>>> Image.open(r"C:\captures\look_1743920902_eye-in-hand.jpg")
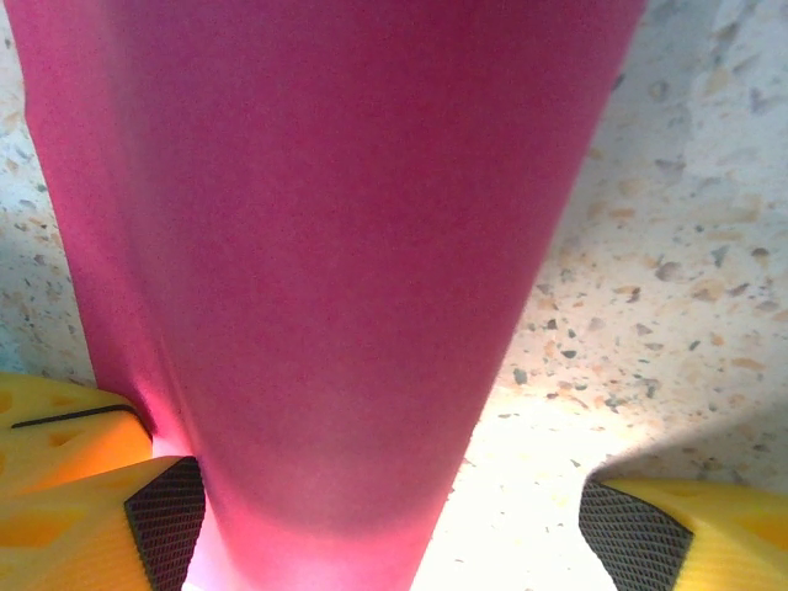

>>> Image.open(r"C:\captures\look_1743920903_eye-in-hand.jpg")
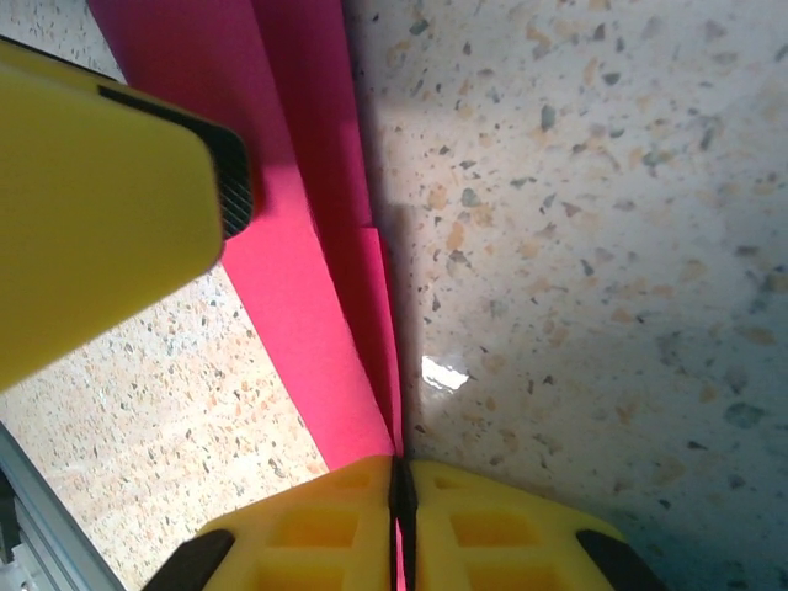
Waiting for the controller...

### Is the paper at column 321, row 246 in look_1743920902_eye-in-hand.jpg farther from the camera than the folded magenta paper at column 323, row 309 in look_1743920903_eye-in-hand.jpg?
No

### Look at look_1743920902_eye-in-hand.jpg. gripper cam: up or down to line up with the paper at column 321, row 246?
Up

